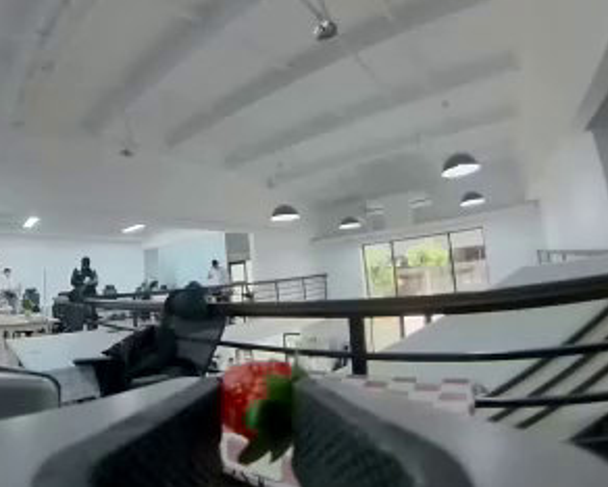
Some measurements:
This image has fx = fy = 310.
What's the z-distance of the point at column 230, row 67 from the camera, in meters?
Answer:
3.430 meters
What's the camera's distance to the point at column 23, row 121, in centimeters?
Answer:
294.3 centimeters
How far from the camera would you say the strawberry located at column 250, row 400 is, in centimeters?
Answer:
10.2 centimeters
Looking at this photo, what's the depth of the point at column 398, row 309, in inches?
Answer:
47.1 inches
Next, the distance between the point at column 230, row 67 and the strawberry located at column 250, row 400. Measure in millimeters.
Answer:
4088 millimeters
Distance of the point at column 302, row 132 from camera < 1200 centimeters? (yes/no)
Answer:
yes
